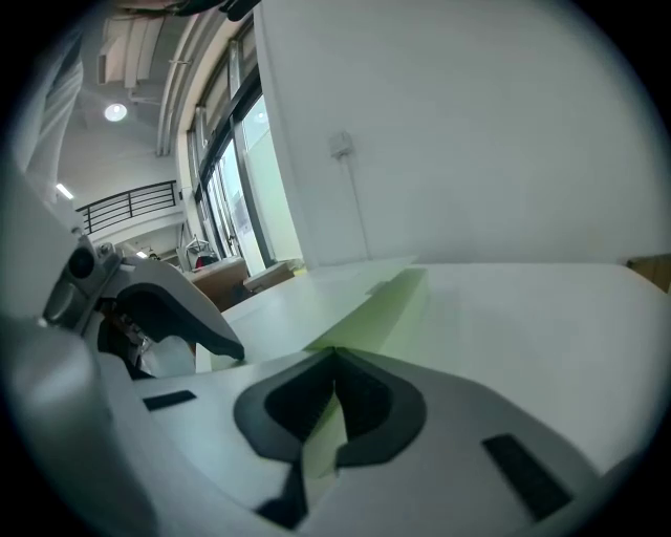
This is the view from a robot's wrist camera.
- Does the spot at (263, 174) lie farther from the camera than the spot at (220, 154)?
- nope
- How long would a straight line from the spot at (375, 258) to the spot at (220, 154) be?
- Estimated: 105.9 inches.
- Is the spot at (375, 258) farther from the camera than the spot at (455, 316), or is it the other way around?
- Probably the spot at (375, 258).
- Report the depth value at the spot at (379, 163).
- Approximately 19.2 inches.
- From the camera, how far is the spot at (255, 300)?
- The depth is 22.1 inches.
- Find the distance between the spot at (370, 158) and the camera.
- About 19.6 inches from the camera.
- I want to know how far the spot at (263, 174) is from the spot at (255, 300).
- roughly 54.3 inches
